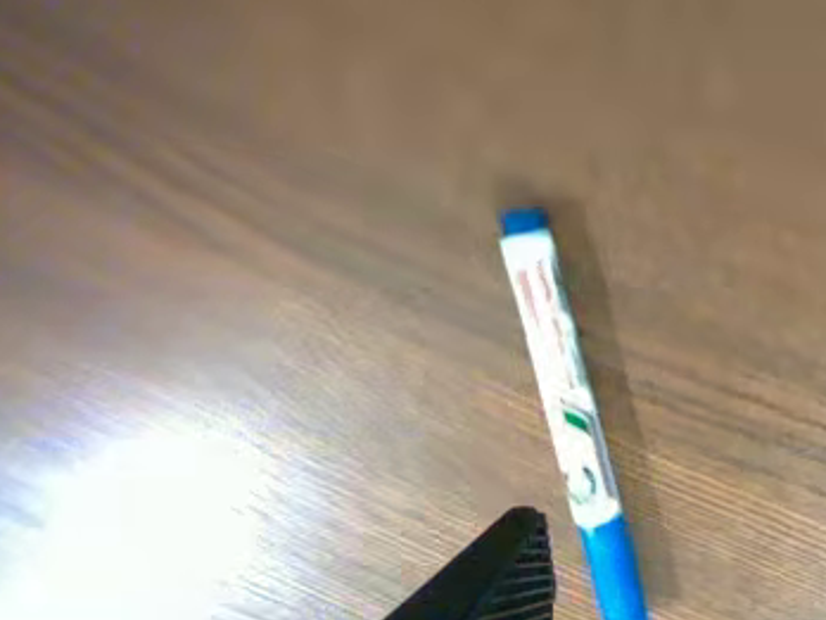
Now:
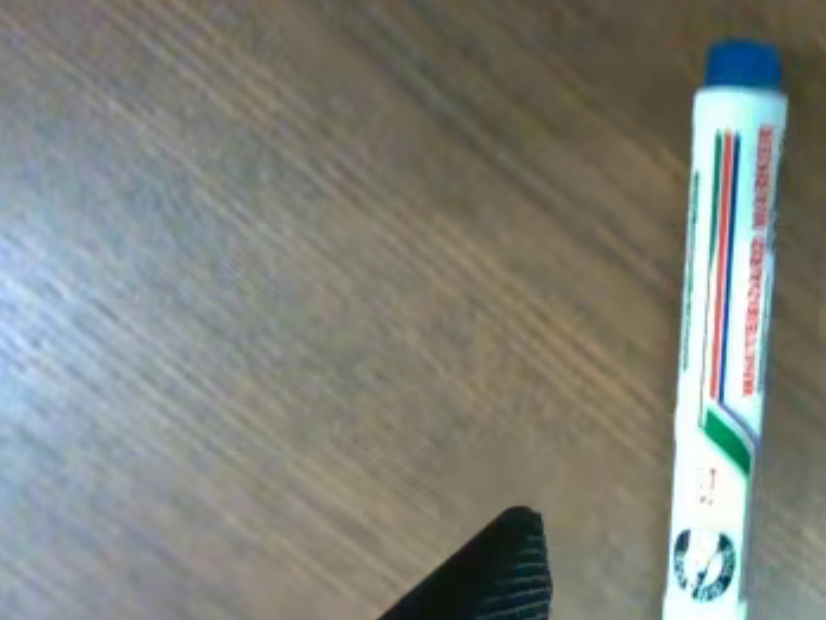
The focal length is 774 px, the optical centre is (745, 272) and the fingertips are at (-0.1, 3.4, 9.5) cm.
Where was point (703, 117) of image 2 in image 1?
[506, 256]
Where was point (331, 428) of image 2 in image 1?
[387, 466]
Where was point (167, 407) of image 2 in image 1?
[309, 478]
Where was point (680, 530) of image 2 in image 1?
[564, 471]
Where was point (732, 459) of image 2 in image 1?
[576, 426]
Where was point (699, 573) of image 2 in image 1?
[579, 491]
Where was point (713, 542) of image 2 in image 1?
[580, 472]
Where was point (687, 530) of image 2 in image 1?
[567, 470]
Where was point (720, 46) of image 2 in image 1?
[505, 216]
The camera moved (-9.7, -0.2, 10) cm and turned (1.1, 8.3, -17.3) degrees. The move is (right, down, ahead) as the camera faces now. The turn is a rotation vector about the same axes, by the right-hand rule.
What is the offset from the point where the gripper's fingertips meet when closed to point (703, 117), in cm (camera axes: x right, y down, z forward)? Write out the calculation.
In image 1: (506, 256)
Lens distortion: small
With the camera's turn undone = (506, 256) rotated by (-1.1, -8.3, 17.3) degrees = (393, 178)
Shift in x = 393 - 703 = -310 px
Pixels from centre = 393 - 745 = -352 px
Depth = (focal length · move right - pixels from centre · move ahead) / shift = (774 · (-9.7) - (-352) · 10) / (-310) = (-7507.8 - (-3520)) / (-310) = -3987.8 / (-310) = 12.9 cm
Right of the camera = (x - centre x) · depth / focal length = (703 - 745) · 12.9 / 774 = -0.7 cm
Down from the camera = (y - centre y) · depth / focal length = (117 - 272) · 12.9 / 774 = -2.6 cm
Offset = (right, down, depth) - fingertips = (-0.7, -2.6, 12.9) - (-0.1, 3.4, 9.5) = (-0.6, -6.0, 3.4) cm
Is that point where the fingertips would close? no
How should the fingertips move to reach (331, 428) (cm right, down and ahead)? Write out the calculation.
In image 1: (387, 466)
Lens distortion: small
With the camera's turn undone = (387, 466) rotated by (-1.1, -8.3, 17.3) degrees = (190, 356)
Shift in x = 190 - 331 = -141 px
Pixels from centre = 190 - 745 = -555 px
Depth = (focal length · move right - pixels from centre · move ahead) / shift = (774 · (-9.7) - (-555) · 10) / (-141) = (-7507.8 - (-5550)) / (-141) = -1957.8 / (-141) = 13.9 cm
Right of the camera = (x - centre x) · depth / focal length = (331 - 745) · 13.9 / 774 = -7.4 cm
Down from the camera = (y - centre y) · depth / focal length = (428 - 272) · 13.9 / 774 = 2.8 cm
Offset = (right, down, depth) - fingertips = (-7.4, 2.8, 13.9) - (-0.1, 3.4, 9.5) = (-7.3, -0.6, 4.4) cm
Is that point where the fingertips would close? no
